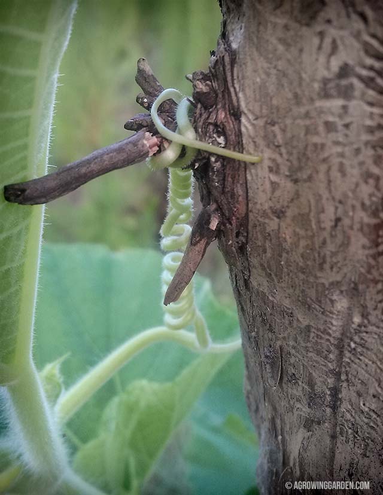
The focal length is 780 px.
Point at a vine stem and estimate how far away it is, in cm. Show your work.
Location: (122, 358)
Edges: (55, 405), (239, 341)
Size in pixels = √((239 - 55)² + (405 - 341)²) = 195 px
True size ≈ 7.1 cm
Distance from the camera = focal length × true size / size in pixels = 780 × 7.1 / 195 = 28.4 cm
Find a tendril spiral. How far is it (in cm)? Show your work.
Location: (181, 208)
Edges: (179, 92), (200, 347)
Size in pixels = √((200 - 179)² + (347 - 92)²) = 256 px
True size ≈ 7.5 cm
Distance from the camera = focal length × true size / size in pixels = 780 × 7.5 / 256 = 22.9 cm
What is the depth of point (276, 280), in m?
0.208
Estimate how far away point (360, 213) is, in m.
0.189
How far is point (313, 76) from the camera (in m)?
0.183
